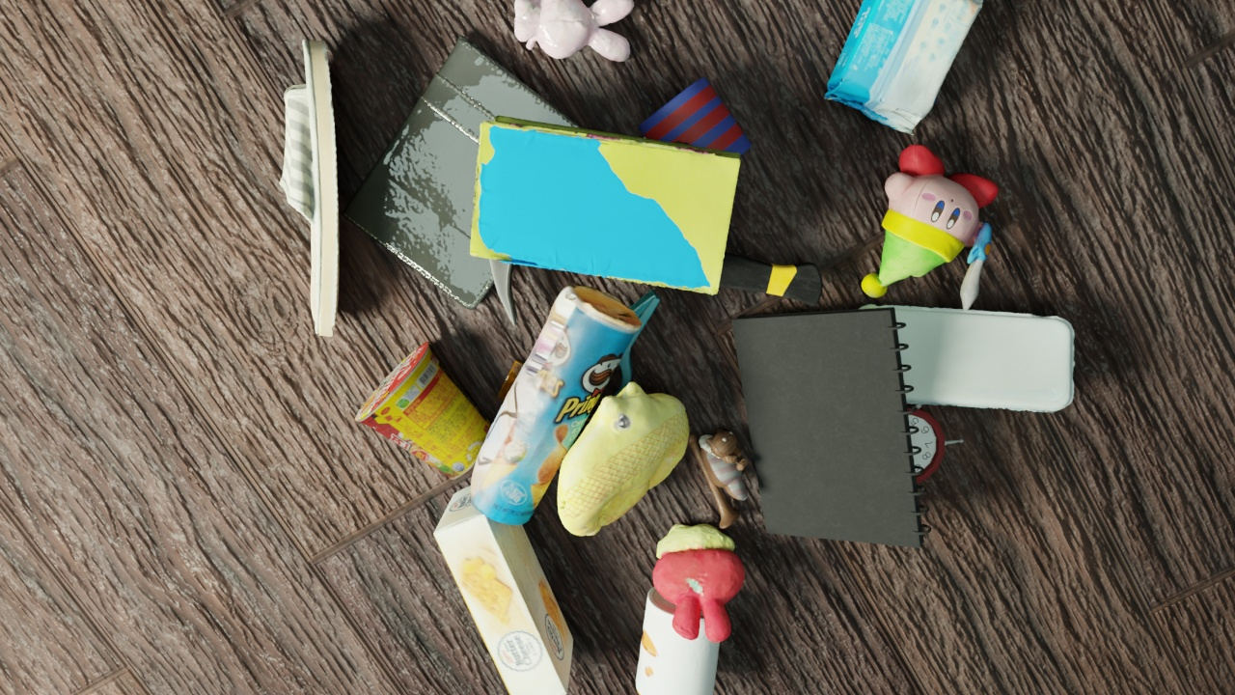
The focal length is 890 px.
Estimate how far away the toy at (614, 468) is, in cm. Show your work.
Edges: (665, 393), (571, 534)
True size ≈ 16.2 cm
Size in pixels = √((665 - 571)² + (534 - 393)²) = 169 px
Depth = focal length · true size / size in pixels = 890 · 16.2 / 169 = 85.3 cm
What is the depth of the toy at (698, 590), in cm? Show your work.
Edges: (695, 524), (695, 639)
True size ≈ 11.5 cm
Size in pixels = 639 - 524 = 115 px
Depth = focal length · true size / size in pixels = 890 · 11.5 / 115 = 89.0 cm
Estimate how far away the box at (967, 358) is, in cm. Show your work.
Edges: (861, 308), (1068, 322)
True size ≈ 19.9 cm
Size in pixels = √((1068 - 861)² + (322 - 308)²) = 207 px
Depth = focal length · true size / size in pixels = 890 · 19.9 / 207 = 85.6 cm
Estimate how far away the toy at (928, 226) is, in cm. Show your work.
Edges: (917, 144), (879, 298)
True size ≈ 14.9 cm
Size in pixels = √((917 - 879)² + (298 - 144)²) = 159 px
Depth = focal length · true size / size in pixels = 890 · 14.9 / 159 = 83.4 cm
